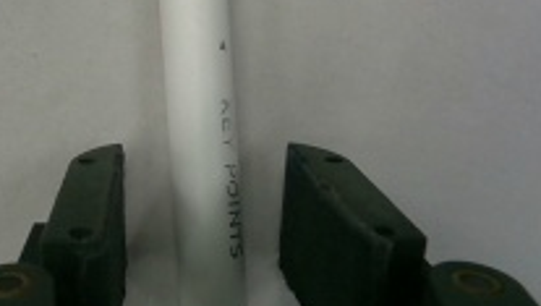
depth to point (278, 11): 12 cm
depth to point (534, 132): 13 cm
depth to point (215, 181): 9 cm
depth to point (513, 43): 13 cm
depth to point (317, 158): 9 cm
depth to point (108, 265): 7 cm
